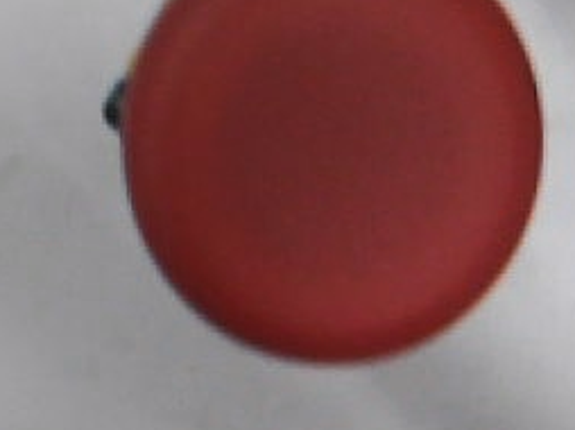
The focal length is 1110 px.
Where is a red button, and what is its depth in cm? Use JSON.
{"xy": [333, 121], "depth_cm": 9.7}
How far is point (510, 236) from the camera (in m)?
0.102
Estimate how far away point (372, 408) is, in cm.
18.4
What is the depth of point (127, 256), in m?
0.173
